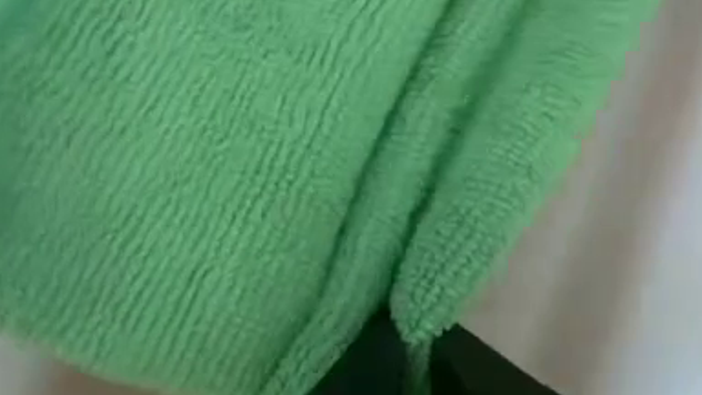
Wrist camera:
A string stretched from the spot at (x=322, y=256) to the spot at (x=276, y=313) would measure 0.012 m.
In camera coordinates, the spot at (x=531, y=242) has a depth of 0.117 m.
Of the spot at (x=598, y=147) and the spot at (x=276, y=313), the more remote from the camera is the spot at (x=598, y=147).
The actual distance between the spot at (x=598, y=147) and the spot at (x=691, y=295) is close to 0.035 m.
